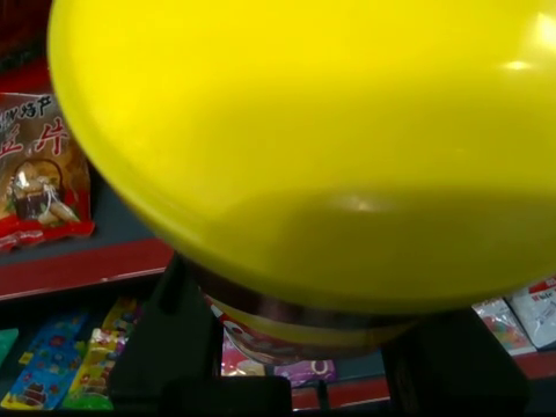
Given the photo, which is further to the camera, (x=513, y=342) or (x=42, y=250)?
(x=513, y=342)

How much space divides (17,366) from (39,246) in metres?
0.54

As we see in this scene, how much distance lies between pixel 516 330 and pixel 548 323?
0.172 feet

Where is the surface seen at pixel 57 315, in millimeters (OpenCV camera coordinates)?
(-506, 247, 842)

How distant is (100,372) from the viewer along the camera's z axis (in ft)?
2.38

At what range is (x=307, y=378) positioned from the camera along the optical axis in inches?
25.45

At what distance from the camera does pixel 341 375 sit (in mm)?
645

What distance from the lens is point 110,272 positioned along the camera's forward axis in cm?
41.0

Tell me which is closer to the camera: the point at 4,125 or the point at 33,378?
the point at 4,125

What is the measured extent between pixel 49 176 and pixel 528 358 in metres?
0.76

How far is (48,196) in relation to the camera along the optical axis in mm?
428

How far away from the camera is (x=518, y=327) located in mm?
646

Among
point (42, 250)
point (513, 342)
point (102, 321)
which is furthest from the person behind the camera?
point (102, 321)

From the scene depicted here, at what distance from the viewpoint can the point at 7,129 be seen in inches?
18.65

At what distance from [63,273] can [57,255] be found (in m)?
0.02

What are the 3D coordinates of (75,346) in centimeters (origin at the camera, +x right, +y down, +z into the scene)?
(-43.2, 29.8, 78.4)

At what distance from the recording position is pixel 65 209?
0.43 meters

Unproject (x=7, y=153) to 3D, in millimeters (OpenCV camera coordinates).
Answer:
(-334, -68, 454)

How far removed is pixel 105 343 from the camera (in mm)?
773

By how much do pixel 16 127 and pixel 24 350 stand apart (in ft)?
1.93

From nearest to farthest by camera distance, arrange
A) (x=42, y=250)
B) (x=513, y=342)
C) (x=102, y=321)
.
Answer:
(x=42, y=250) → (x=513, y=342) → (x=102, y=321)

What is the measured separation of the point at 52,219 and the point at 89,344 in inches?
18.39

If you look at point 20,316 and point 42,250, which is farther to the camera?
point 20,316
